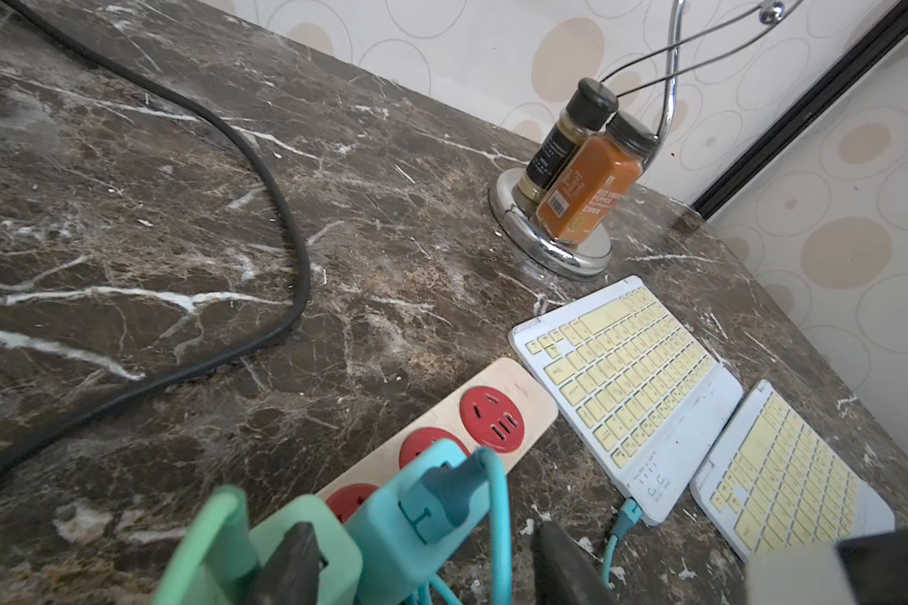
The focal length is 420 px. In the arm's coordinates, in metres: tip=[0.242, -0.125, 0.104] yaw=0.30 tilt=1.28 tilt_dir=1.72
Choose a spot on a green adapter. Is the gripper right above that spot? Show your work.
Green adapter: pixel (338, 557)
Spot straight below the gripper: (364, 587)
Offset right in the image ≈ -0.012 m
Offset up in the image ≈ 0.003 m
Image right, in the arm's axes = (cos(yaw), sin(yaw)) = (cos(0.30), sin(0.30)) = (0.955, 0.296)
Image up, in the arm's axes = (-sin(yaw), cos(yaw)) = (-0.296, 0.955)
Move = offset right × image right + offset up × image up = -0.012 × (0.955, 0.296) + 0.003 × (-0.296, 0.955) = (-0.012, -0.001) m
New position = tip + move = (0.242, -0.125) + (-0.012, -0.001) = (0.230, -0.126) m
Length of the move = √((-0.012)² + (-0.001)²) = 0.012 m
Lined up (within 0.02 m)? 0.012 < 0.02, so yes
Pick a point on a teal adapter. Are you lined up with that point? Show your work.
Teal adapter: pixel (410, 518)
Spot straight below the gripper: (364, 587)
Offset right in the image ≈ 0.008 m
Offset up in the image ≈ 0.014 m
Image right, in the arm's axes = (cos(yaw), sin(yaw)) = (cos(0.30), sin(0.30)) = (0.955, 0.296)
Image up, in the arm's axes = (-sin(yaw), cos(yaw)) = (-0.296, 0.955)
Move = offset right × image right + offset up × image up = 0.008 × (0.955, 0.296) + 0.014 × (-0.296, 0.955) = (0.003, 0.016) m
New position = tip + move = (0.242, -0.125) + (0.003, 0.016) = (0.245, -0.109) m
Length of the move = √(0.003² + 0.016²) = 0.016 m
Lined up (within 0.02 m)? 0.016 < 0.02, so yes
